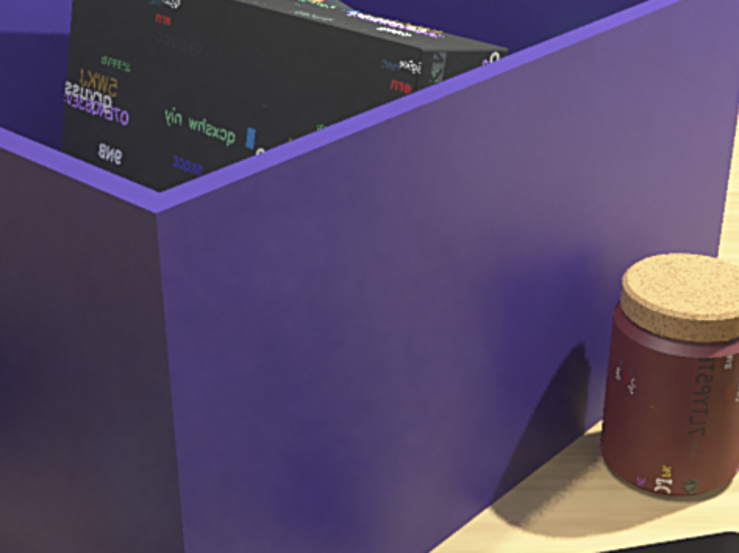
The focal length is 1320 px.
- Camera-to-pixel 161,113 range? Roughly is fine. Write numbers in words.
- six hundred thirty-six millimetres
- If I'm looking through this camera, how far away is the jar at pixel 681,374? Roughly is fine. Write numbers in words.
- six hundred one millimetres
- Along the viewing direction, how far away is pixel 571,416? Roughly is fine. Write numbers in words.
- six hundred sixty-nine millimetres
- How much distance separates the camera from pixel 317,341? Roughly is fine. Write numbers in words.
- four hundred eighty-nine millimetres
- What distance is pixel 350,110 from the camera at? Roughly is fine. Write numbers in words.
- five hundred fifty-eight millimetres
